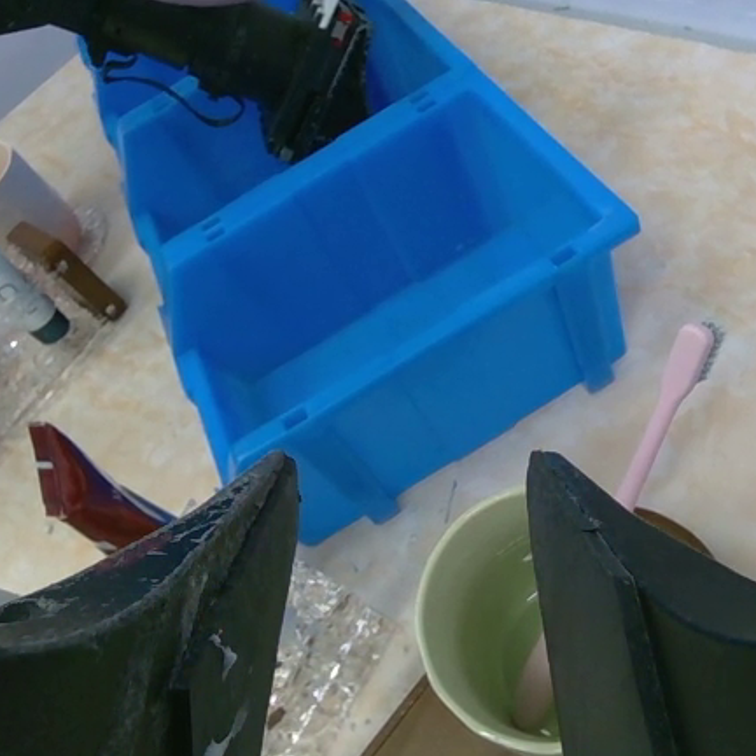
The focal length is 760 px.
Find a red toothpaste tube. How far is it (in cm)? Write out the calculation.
Pixel: (88, 501)
Edges: (64, 521), (100, 473)
Size in the image = sqrt((100 - 64)**2 + (521 - 473)**2) = 60 px
Real size ~ 2.2 cm
Depth = focal length * real size / size in the image = 760 * 2.2 / 60 = 27.9 cm
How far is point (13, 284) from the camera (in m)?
0.52
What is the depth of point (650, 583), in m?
0.08
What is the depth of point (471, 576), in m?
0.28
